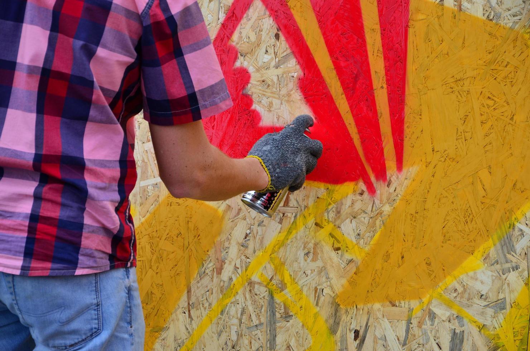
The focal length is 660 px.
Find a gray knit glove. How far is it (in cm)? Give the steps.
Pixel: (288, 155)
Edge pixels: (266, 191), (311, 116)
Size in pixels = sqrt((311 - 266)^2 + (191 - 116)^2) = 87 px
Actual size: about 16.4 cm
Distance = focal length * actual size / size in pixels = 660 * 16.4 / 87 = 124.4 cm
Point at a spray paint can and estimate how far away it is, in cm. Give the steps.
Pixel: (265, 199)
Edge pixels: (254, 210), (310, 131)
Size in pixels = sqrt((310 - 254)^2 + (210 - 131)^2) = 97 px
Actual size: about 19.1 cm
Distance = focal length * actual size / size in pixels = 660 * 19.1 / 97 = 130.0 cm
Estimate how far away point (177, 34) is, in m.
0.904
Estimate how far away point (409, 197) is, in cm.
128.1
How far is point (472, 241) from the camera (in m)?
1.230
